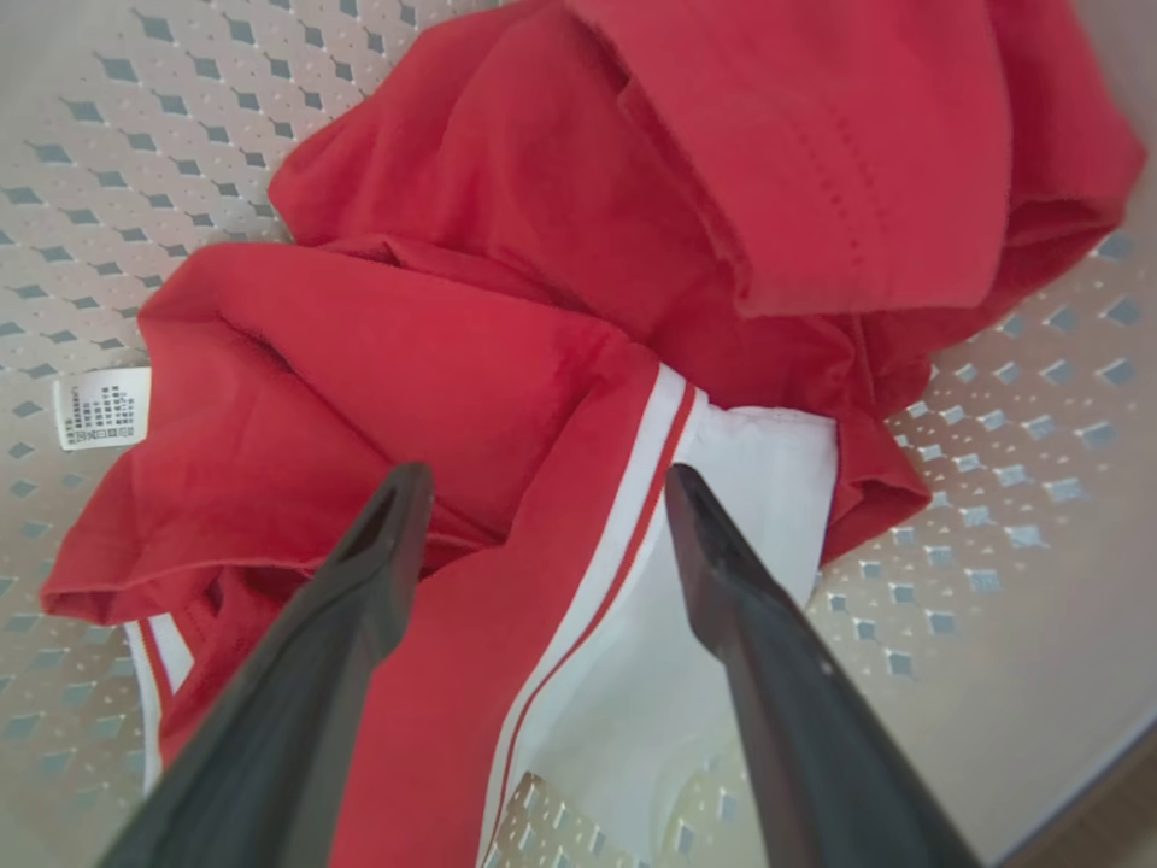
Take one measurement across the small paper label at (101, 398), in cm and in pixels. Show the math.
Real size ~ 2.8 cm
Endpoints: (99, 370), (106, 447)
Size in the image = sqrt((106 - 99)**2 + (447 - 370)**2) = 77 px
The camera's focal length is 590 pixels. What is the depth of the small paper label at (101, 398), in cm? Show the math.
Distance = focal length * real size / size in the image = 590 * 2.8 / 77 = 21.5 cm
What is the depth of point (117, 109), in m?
0.148
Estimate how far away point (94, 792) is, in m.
0.154
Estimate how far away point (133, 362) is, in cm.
21.1
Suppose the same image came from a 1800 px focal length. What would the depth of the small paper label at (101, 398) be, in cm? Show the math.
Distance = focal length * real size / size in the image = 1800 * 2.8 / 77 = 65.5 cm
